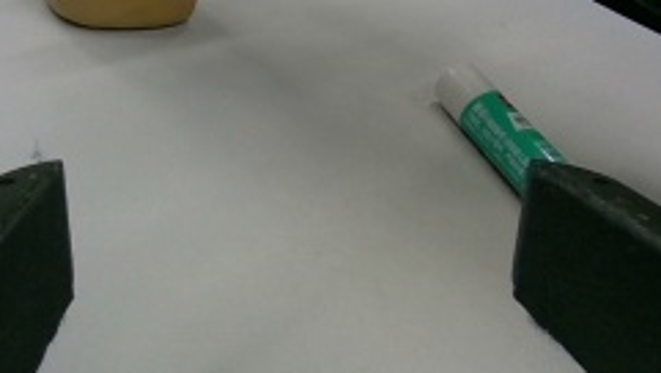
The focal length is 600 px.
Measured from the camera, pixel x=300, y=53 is 32.9cm away.
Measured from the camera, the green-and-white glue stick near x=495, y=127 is 29.6cm away.
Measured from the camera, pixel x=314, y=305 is 20.6cm away.
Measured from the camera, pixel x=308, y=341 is 19.5cm away.
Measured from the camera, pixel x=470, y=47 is 40.6cm away.
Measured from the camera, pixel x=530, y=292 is 10.3cm away.
